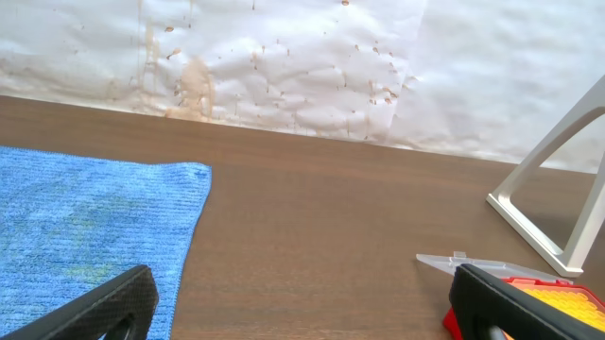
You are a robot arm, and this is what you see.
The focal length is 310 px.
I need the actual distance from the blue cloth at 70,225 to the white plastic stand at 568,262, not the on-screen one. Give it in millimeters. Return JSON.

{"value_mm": 582}

